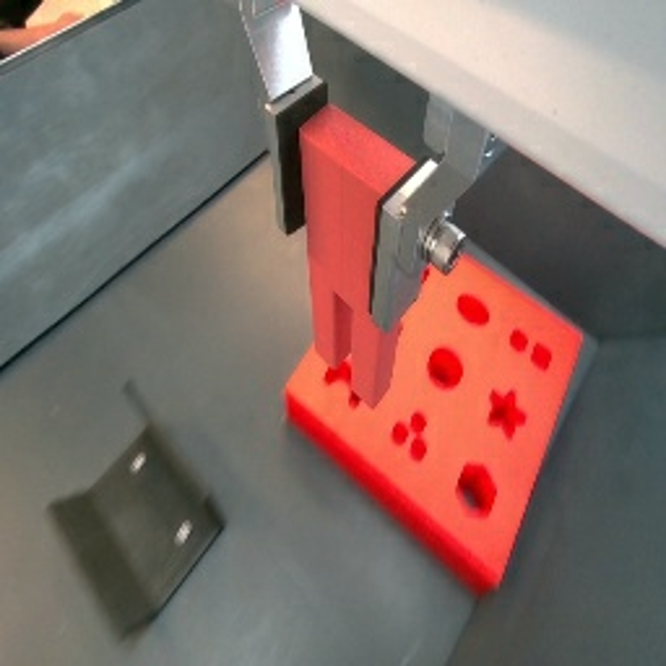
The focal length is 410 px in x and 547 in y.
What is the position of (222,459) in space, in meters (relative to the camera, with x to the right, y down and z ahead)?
(-0.108, 0.100, 0.425)

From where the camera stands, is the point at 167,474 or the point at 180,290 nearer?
the point at 167,474

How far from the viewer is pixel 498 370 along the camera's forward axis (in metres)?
0.415

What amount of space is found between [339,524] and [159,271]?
1.088 ft

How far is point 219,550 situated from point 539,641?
27.9 cm

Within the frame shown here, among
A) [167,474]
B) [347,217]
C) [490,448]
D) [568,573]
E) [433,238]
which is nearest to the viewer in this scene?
[433,238]

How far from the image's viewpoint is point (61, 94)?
1.602 feet

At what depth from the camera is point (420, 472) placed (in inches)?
14.58

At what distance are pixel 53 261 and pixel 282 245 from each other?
0.279 m

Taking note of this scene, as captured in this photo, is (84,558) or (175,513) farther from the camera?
(175,513)

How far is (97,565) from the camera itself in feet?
1.159

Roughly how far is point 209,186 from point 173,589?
0.396 metres

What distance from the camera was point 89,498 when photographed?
0.396 meters

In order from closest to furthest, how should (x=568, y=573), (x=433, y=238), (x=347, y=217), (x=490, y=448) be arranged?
(x=433, y=238)
(x=347, y=217)
(x=568, y=573)
(x=490, y=448)

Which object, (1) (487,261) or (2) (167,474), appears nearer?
(2) (167,474)

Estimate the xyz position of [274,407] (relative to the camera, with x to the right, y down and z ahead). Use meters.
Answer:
(-0.057, 0.062, 0.450)

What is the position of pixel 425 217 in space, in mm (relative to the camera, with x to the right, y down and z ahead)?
(26, -23, 105)

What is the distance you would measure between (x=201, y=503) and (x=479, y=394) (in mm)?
278

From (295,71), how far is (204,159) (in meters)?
0.493

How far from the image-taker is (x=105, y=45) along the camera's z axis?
0.512 metres

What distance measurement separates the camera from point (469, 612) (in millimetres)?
366

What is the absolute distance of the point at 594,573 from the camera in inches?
12.57

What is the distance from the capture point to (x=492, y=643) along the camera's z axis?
33.2cm
